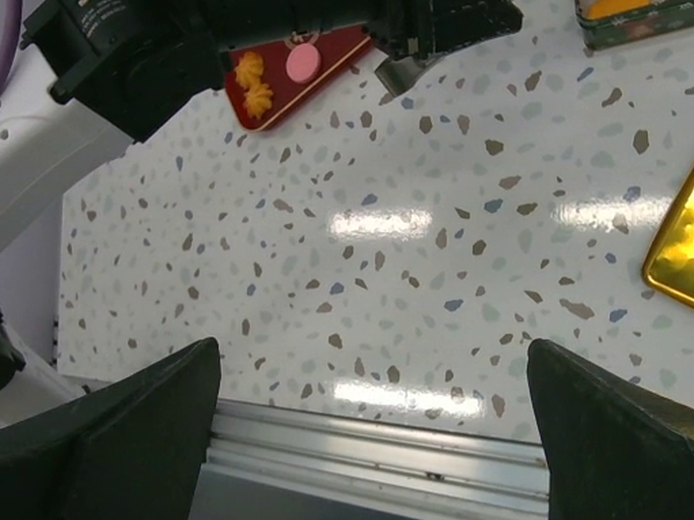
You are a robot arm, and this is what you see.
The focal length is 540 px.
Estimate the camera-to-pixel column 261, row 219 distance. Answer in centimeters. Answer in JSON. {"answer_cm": 65.2}
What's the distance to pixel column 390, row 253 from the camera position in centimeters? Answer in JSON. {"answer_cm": 55.8}
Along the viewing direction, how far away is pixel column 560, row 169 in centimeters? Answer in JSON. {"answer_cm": 47.8}
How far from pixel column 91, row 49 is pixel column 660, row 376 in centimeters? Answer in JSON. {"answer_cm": 46.0}
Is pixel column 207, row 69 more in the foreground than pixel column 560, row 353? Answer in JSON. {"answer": false}
